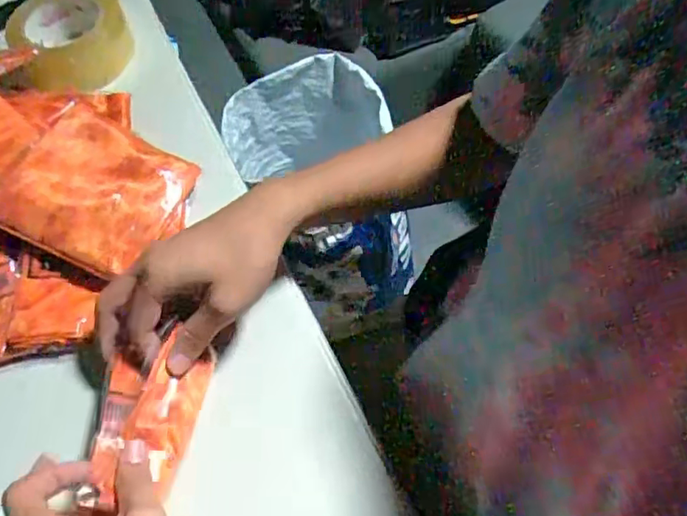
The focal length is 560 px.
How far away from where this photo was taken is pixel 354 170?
0.420 meters

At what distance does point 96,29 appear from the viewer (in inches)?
22.87

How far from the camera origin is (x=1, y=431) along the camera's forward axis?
41.1 cm

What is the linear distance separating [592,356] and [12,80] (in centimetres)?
51.9

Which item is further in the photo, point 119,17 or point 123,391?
point 119,17

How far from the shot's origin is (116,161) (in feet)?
1.524

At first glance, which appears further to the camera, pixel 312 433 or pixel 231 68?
pixel 231 68

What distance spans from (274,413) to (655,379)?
27.4 centimetres

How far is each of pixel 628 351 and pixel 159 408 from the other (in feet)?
0.923

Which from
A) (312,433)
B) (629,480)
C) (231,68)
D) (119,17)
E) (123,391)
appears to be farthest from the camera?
(231,68)

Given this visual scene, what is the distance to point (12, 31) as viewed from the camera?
0.576m

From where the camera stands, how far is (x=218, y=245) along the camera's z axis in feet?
1.261

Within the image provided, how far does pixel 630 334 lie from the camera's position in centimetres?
23.6

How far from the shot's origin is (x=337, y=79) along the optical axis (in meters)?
0.922

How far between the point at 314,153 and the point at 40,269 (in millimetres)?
685

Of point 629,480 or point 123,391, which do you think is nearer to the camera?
point 629,480

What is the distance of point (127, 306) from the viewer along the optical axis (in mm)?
387

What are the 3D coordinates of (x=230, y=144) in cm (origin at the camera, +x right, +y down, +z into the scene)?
(-18.5, -18.4, 90.3)

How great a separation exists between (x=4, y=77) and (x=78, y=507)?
1.253 ft

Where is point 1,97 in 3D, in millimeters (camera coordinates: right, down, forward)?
(-302, -141, 480)

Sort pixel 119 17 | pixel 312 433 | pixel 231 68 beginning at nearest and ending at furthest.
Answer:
pixel 312 433 < pixel 119 17 < pixel 231 68

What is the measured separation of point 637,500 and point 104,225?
394 mm

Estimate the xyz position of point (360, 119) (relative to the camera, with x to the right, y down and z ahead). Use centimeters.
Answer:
(2.9, -25.4, 102.2)
